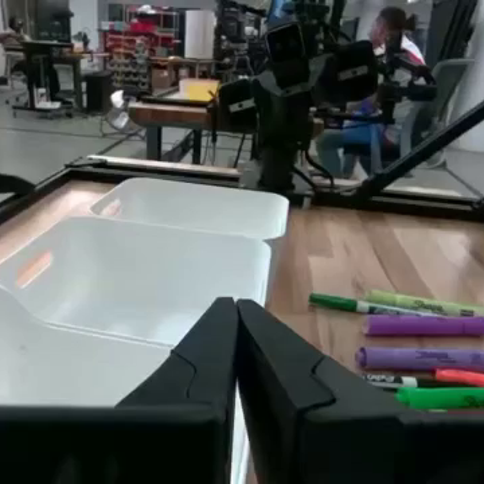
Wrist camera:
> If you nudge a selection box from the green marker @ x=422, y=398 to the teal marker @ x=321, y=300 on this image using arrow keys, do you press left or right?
left
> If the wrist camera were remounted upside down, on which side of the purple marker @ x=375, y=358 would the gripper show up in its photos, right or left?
right
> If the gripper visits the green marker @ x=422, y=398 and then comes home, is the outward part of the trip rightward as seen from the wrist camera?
yes
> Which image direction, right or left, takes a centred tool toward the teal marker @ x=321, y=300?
right
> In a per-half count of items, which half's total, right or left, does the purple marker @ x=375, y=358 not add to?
left
